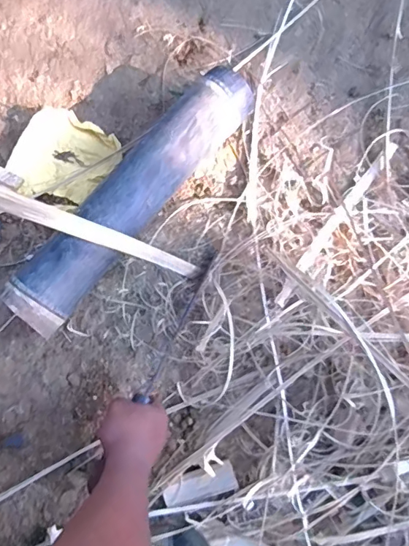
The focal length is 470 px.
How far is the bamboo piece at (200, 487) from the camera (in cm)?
63.6
